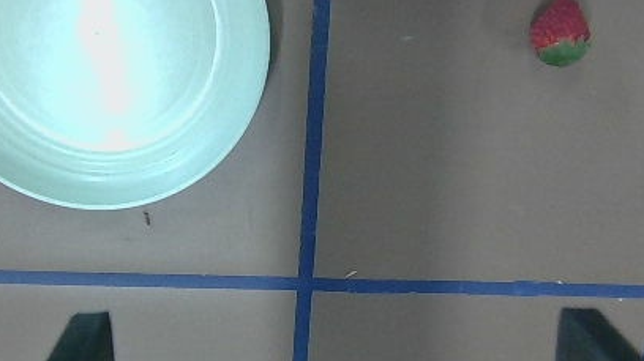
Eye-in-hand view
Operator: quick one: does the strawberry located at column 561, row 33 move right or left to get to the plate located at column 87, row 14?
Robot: left
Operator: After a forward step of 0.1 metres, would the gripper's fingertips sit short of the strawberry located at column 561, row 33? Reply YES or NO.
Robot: YES.
